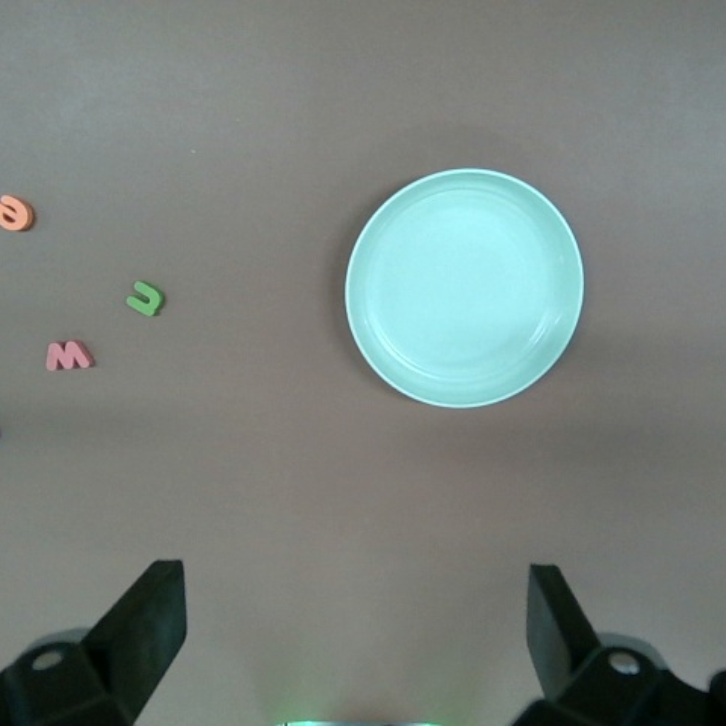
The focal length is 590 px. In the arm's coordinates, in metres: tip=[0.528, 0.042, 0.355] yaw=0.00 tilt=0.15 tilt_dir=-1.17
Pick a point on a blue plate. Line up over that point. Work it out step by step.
Blue plate: at (465, 279)
Spot straight below the gripper: (359, 337)
Gap right in the picture ≈ 0.090 m
Gap up in the picture ≈ 0.045 m
Picture right, in the arm's axes = (cos(yaw), sin(yaw)) = (cos(0.00), sin(0.00)) = (1.000, 0.000)
Picture up, in the arm's axes = (-sin(yaw), cos(yaw)) = (0.000, 1.000)
Move = gap right × picture right + gap up × picture up = 0.090 × (1.000, 0.000) + 0.045 × (0.000, 1.000) = (0.090, 0.045) m
New position = tip + move = (0.528, 0.042) + (0.090, 0.045) = (0.618, 0.087) m
Length of the move = √(0.090² + 0.045²) = 0.101 m
Lined up before moving (within 0.02 m)? 0.101 ≥ 0.02, so no
